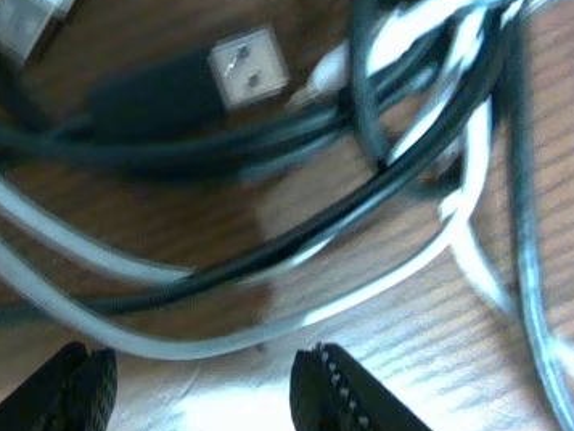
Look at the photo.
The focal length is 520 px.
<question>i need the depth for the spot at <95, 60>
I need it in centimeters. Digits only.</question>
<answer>10.6</answer>
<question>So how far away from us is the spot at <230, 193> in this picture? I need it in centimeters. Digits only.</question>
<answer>11.4</answer>
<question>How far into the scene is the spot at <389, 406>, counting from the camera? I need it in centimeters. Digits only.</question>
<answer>7.4</answer>
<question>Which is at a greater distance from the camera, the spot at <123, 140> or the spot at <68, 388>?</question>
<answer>spot at <123, 140></answer>
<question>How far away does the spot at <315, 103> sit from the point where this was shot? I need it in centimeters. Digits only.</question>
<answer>10.8</answer>
